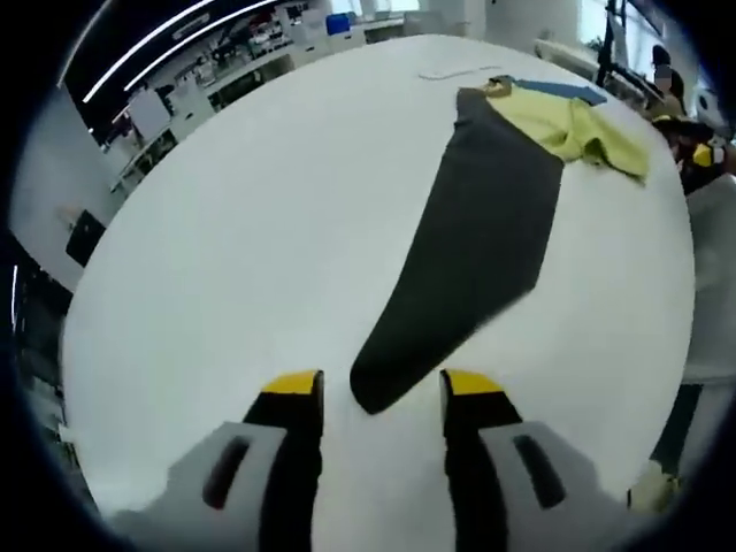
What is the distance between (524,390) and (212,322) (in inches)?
10.37

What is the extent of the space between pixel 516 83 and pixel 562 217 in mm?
383

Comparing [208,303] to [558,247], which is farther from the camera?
[208,303]

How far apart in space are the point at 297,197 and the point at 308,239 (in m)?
0.065

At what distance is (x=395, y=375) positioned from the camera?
0.144 metres

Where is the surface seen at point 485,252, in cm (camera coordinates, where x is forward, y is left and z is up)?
(17.5, -8.2, 1.4)

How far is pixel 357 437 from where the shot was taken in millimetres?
130

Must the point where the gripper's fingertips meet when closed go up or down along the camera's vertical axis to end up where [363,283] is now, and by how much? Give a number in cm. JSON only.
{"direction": "up", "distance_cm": 4.1}

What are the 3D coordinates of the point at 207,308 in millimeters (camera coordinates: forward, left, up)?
(194, 170, -38)

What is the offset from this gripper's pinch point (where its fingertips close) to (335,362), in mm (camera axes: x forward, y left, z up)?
(32, 28, -13)

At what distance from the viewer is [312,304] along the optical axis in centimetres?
18.0

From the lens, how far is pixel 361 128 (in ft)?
0.956

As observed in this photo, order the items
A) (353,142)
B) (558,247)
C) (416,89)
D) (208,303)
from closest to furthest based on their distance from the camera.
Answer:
(558,247) → (208,303) → (353,142) → (416,89)

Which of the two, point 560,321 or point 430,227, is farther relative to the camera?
point 430,227

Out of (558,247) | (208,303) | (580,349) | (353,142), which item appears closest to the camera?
(580,349)

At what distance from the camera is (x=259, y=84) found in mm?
2022

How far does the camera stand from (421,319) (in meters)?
0.160

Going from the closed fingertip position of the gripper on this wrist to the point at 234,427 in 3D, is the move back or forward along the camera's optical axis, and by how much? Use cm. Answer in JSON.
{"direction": "back", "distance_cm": 6.6}

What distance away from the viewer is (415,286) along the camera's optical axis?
6.79 inches

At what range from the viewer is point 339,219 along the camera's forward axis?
0.215 metres

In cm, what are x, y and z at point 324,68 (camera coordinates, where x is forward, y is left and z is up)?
(54.4, 16.9, 62.7)

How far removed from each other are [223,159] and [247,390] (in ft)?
1.300

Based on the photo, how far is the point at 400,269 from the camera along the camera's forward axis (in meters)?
0.182

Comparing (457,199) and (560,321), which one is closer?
(560,321)

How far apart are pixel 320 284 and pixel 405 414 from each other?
115 millimetres

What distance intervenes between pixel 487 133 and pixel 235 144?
1.434ft

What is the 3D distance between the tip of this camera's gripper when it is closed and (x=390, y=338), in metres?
0.034
